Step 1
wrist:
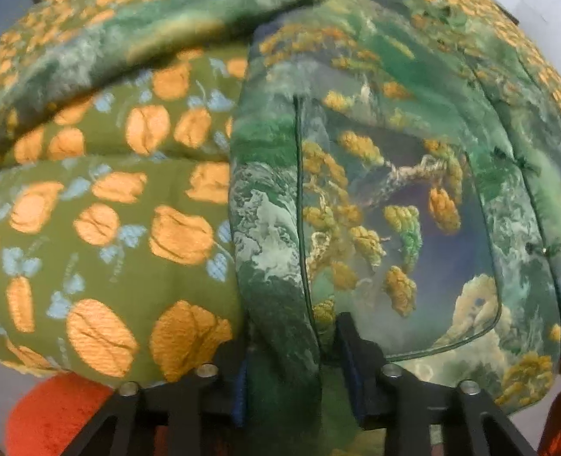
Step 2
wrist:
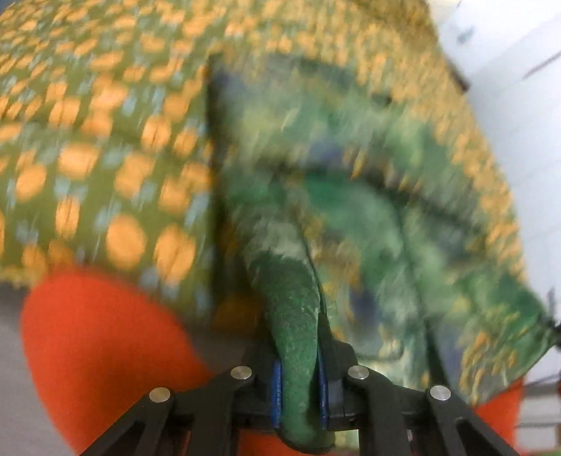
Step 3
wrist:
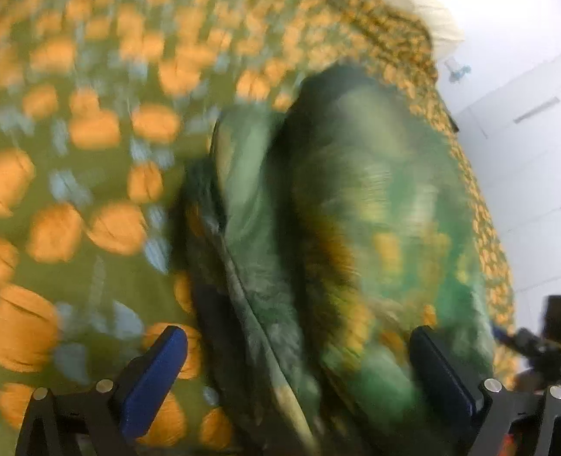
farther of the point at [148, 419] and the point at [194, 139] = point at [194, 139]
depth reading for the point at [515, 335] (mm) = 241
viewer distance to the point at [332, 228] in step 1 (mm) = 124
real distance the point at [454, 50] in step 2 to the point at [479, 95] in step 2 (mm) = 454
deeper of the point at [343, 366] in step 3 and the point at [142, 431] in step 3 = point at [343, 366] in step 3
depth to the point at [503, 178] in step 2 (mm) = 788
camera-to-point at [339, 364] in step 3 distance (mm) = 92
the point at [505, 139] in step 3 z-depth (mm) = 1459
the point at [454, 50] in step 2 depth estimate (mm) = 1530
